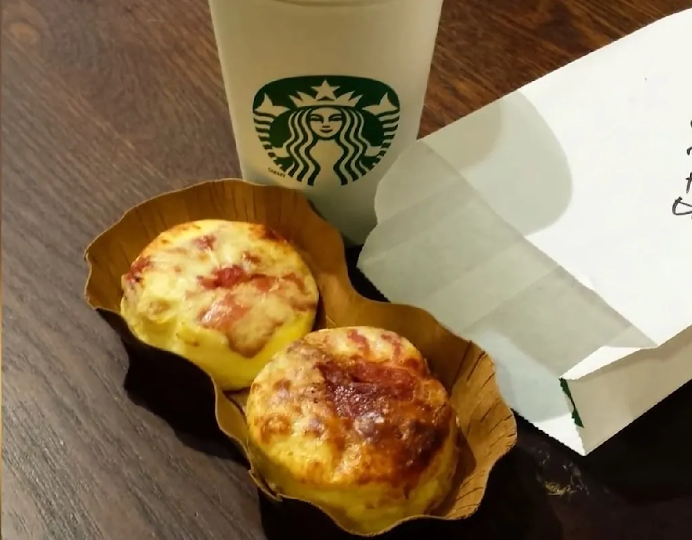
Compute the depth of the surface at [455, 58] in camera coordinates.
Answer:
I'd estimate 49.5 centimeters.
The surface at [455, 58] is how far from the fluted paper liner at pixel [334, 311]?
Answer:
Roughly 14.5 centimeters in a straight line.
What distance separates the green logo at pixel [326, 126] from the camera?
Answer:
Roughly 39.3 centimeters.
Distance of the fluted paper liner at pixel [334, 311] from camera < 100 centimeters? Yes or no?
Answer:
Yes.
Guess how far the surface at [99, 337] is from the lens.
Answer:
The surface at [99, 337] sits about 40.1 centimeters away.
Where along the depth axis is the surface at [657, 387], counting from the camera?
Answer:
Close to 38.0 centimeters.
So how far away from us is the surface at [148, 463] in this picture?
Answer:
About 36.9 centimeters.
